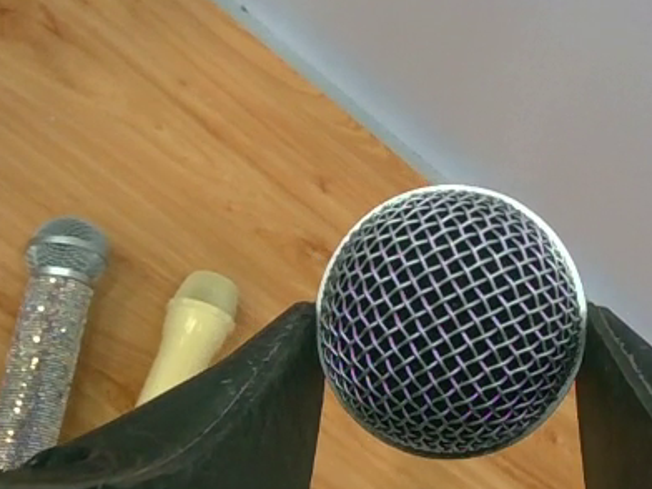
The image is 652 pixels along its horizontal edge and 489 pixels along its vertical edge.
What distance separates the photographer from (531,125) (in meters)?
0.64

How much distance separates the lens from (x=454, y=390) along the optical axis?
0.12 metres

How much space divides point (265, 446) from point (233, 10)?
2.194 feet

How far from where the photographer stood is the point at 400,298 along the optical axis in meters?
0.12

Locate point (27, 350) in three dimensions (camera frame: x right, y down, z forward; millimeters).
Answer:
(-181, 65, 478)

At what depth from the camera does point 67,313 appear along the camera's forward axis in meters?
0.49

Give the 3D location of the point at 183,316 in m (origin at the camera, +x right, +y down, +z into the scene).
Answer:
(-0.095, 0.050, 0.519)

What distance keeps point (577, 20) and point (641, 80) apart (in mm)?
73

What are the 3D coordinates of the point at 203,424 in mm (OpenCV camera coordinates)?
(-13, 20, 85)

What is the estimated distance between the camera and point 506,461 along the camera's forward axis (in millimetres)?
618

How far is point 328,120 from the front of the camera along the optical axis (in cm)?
69.5

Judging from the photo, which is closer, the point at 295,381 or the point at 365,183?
the point at 295,381

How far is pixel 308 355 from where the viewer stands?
12.5 cm

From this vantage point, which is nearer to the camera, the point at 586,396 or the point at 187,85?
the point at 586,396

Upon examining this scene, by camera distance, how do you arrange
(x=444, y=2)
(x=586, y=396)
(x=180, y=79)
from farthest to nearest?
(x=180, y=79)
(x=444, y=2)
(x=586, y=396)

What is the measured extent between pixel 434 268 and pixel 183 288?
0.43m

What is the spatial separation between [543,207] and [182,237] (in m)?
0.35

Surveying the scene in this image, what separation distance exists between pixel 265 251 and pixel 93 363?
6.23 inches

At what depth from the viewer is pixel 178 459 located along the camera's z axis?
0.07m

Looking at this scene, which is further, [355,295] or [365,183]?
[365,183]

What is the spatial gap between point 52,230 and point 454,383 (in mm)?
439

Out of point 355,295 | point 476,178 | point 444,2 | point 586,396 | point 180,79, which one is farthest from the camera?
point 476,178

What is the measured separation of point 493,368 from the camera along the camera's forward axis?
0.389 feet
